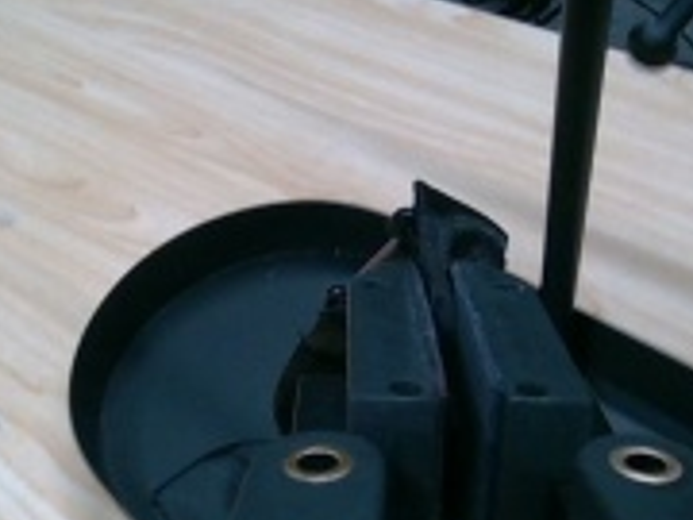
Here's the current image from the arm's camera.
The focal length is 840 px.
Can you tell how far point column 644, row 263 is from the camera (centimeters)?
34.8
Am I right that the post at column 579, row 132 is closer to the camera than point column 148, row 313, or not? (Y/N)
Y
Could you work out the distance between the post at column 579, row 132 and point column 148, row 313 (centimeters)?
20.3
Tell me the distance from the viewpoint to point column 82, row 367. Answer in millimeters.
311
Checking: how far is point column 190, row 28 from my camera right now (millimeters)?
526
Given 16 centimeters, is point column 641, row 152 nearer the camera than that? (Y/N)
N
